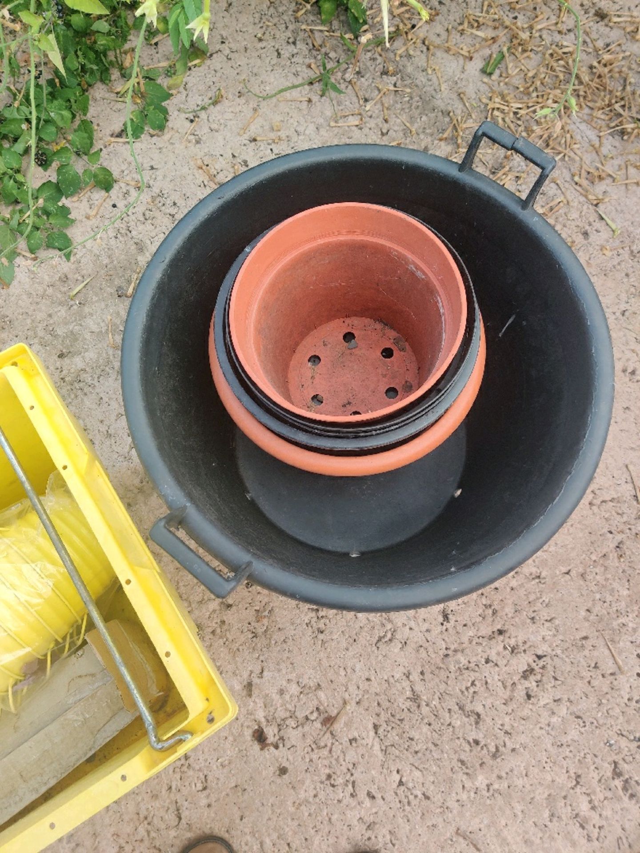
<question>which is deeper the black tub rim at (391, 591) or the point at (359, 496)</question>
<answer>the point at (359, 496)</answer>
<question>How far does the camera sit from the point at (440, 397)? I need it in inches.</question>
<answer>34.0 inches</answer>
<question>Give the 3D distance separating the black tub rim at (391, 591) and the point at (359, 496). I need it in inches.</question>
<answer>10.6 inches</answer>
